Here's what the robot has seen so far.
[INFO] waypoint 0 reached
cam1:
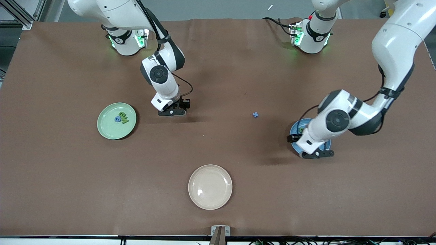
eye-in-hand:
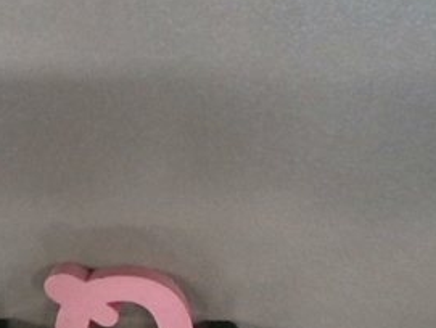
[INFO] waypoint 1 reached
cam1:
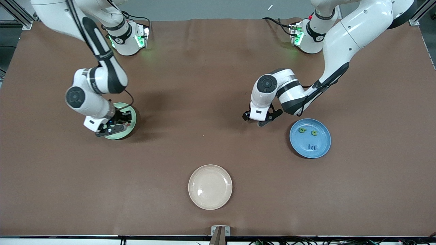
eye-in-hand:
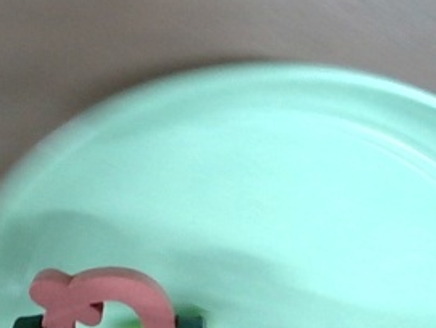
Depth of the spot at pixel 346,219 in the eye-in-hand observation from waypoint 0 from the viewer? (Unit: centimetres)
~15.4 centimeters.
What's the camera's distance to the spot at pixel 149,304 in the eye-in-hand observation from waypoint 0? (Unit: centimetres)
~14.6 centimeters.
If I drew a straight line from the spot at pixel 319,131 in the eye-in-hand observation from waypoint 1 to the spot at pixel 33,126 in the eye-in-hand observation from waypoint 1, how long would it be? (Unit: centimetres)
~8.8 centimeters.
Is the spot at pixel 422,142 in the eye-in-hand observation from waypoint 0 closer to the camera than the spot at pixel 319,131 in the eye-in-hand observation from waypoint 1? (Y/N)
Y.
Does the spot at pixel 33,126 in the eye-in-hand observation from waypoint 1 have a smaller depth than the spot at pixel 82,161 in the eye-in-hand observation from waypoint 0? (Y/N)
N.
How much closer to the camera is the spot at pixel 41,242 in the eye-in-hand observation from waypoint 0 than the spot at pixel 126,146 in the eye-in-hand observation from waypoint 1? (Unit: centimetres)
3.3 centimeters.
